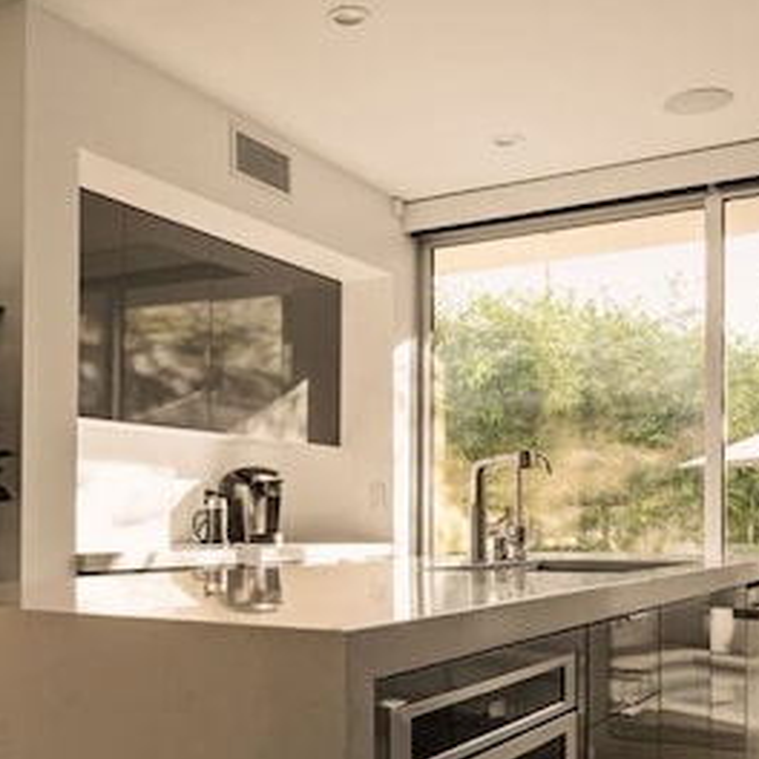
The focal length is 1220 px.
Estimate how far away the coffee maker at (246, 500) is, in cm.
495.1
